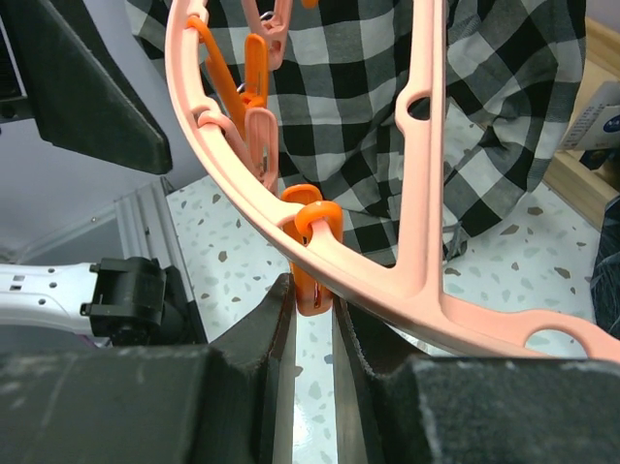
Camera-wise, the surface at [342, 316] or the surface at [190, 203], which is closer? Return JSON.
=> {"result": "surface at [342, 316]"}
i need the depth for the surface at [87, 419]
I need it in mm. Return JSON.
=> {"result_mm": 31}
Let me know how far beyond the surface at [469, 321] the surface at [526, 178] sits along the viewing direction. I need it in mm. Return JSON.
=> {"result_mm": 335}
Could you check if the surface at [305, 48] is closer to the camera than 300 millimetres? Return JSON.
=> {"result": false}
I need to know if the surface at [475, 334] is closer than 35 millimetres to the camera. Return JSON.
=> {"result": false}
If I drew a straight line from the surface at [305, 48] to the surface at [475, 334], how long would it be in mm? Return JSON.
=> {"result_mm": 410}
